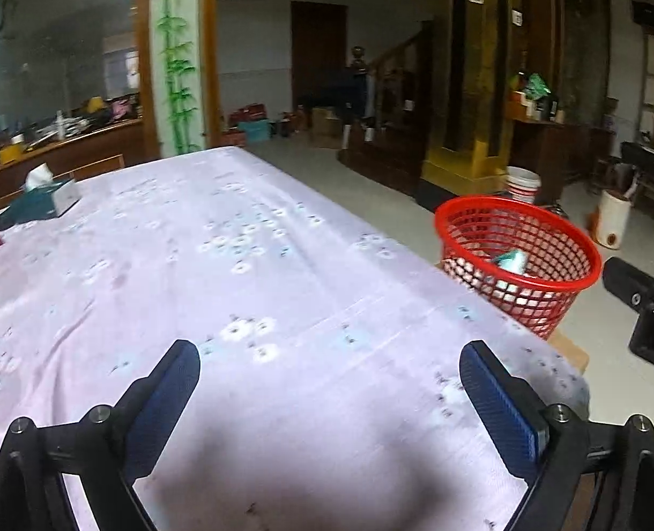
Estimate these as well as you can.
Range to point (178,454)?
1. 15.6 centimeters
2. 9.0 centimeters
1
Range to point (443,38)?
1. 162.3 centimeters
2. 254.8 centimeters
1
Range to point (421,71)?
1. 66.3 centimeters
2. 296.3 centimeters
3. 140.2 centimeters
2
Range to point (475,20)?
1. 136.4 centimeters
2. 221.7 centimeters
1
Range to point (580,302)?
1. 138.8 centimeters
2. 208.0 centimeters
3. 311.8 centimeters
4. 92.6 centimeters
1
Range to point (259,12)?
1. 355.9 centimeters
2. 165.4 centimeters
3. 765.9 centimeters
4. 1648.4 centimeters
1
